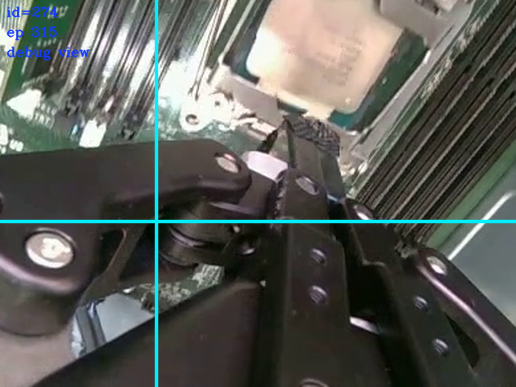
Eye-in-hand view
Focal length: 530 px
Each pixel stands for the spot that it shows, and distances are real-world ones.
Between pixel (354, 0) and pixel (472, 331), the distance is 11 centimetres.
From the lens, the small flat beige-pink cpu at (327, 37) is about 17 centimetres away.
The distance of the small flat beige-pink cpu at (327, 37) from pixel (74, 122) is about 9 centimetres.
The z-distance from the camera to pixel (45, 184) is 8 centimetres.
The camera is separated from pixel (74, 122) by 18 centimetres.
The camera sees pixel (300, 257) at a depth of 9 centimetres.
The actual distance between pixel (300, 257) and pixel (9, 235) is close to 4 centimetres.
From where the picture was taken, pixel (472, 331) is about 11 centimetres away.
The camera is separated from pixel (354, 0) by 17 centimetres.
